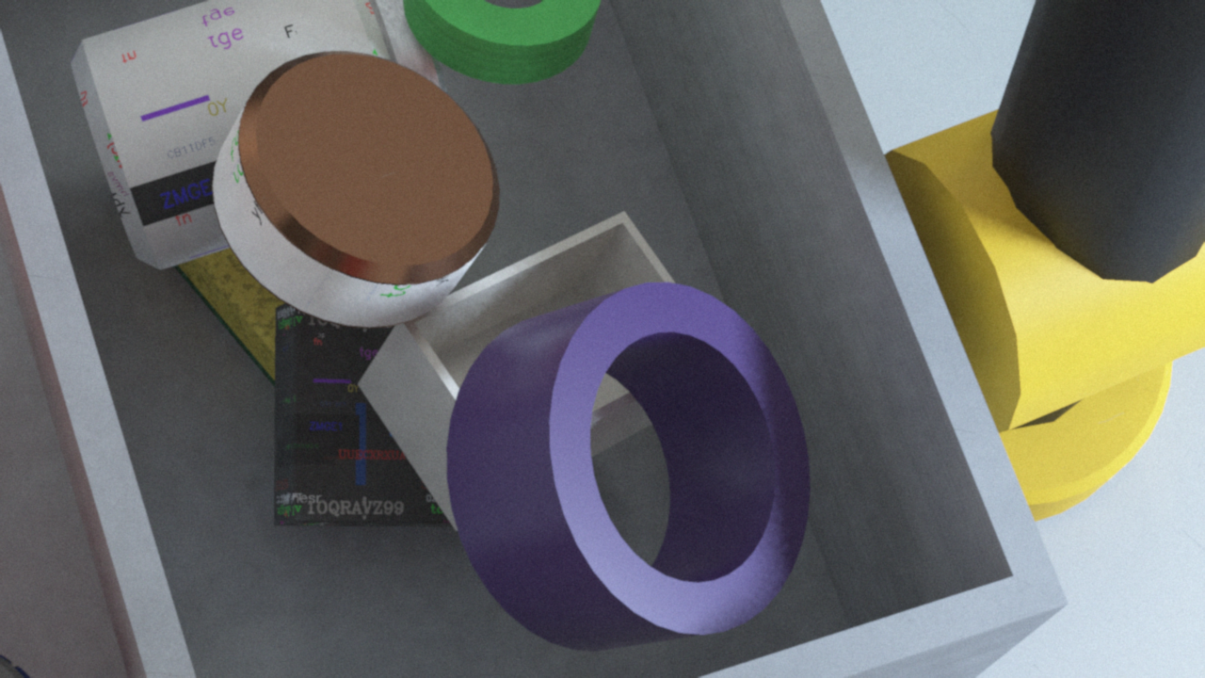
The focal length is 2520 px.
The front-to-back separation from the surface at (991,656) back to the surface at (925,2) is 206mm.
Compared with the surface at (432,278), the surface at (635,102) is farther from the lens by 202mm.
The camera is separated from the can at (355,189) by 760mm.
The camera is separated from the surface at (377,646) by 875mm.
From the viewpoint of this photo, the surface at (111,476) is 711mm away.
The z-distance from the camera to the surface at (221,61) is 813mm.
